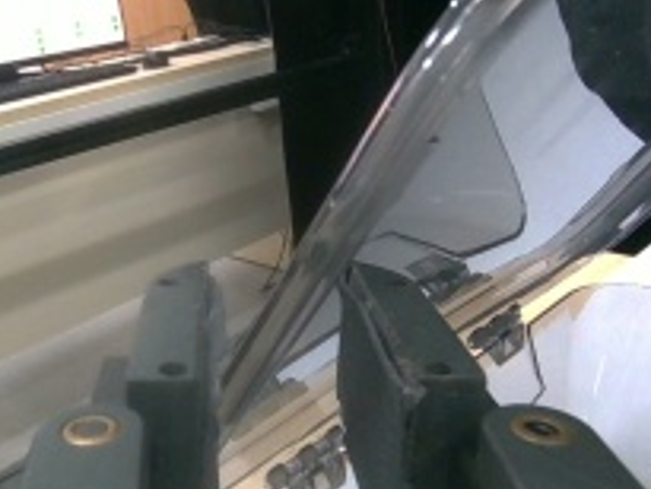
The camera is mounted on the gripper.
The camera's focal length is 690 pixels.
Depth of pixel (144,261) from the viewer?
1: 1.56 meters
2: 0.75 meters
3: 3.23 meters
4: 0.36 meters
1
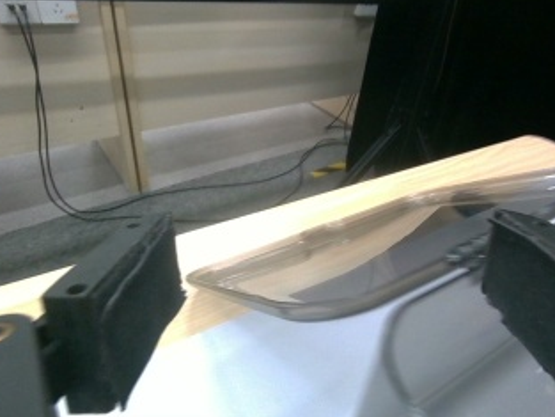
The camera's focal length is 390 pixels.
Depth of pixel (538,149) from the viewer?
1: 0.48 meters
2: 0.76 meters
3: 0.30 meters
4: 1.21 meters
1
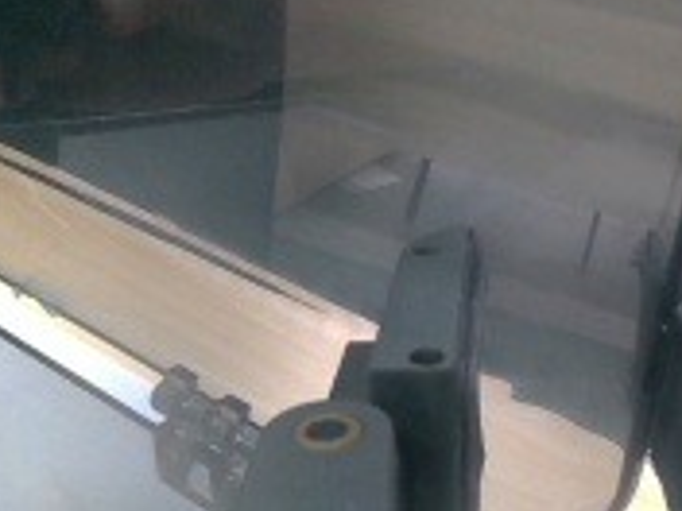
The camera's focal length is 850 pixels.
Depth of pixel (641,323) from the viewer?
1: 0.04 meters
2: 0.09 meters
2
